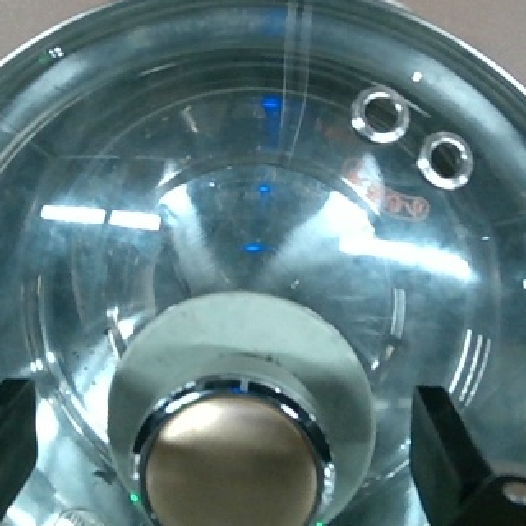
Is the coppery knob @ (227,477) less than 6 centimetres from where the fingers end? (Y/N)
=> Y
